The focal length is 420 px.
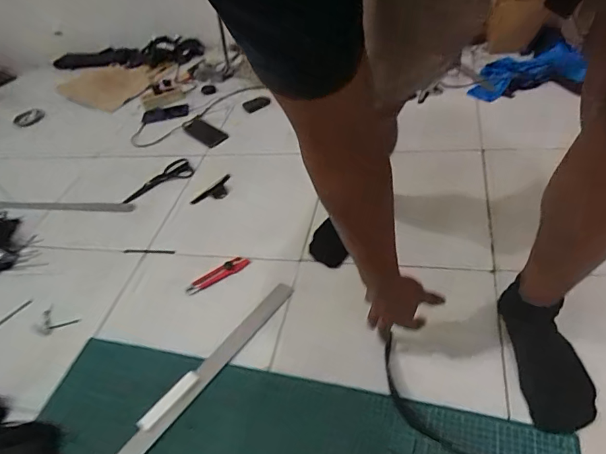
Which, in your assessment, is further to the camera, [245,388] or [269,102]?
[269,102]

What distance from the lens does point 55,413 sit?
744 millimetres

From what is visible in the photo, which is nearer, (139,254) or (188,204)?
(139,254)

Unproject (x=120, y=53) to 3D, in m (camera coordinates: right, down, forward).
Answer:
(-0.845, -0.802, 1.982)

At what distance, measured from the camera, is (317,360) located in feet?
2.543

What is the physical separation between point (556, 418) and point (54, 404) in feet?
2.784

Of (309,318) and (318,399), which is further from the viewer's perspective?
(309,318)

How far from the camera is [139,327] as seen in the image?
3.006 ft

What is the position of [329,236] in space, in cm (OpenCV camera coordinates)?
(6.1, 2.2, 93.5)

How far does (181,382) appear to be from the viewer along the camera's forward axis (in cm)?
73.7

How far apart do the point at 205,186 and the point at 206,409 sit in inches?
25.62

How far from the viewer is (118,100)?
171.8 cm

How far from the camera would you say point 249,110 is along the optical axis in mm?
1421

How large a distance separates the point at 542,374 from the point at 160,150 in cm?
115.7

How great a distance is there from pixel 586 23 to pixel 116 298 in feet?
3.109

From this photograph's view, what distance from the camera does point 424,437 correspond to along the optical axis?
0.623m

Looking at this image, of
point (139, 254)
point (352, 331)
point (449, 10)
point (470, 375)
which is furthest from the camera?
point (139, 254)

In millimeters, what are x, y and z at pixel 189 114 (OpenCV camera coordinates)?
(-401, -397, 1497)

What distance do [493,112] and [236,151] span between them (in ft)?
2.528

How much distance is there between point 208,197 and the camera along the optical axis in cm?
116.2

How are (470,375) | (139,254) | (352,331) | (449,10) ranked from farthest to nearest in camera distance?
1. (139,254)
2. (352,331)
3. (470,375)
4. (449,10)

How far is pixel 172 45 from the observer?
182.0 centimetres

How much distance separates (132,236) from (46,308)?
25.2 cm
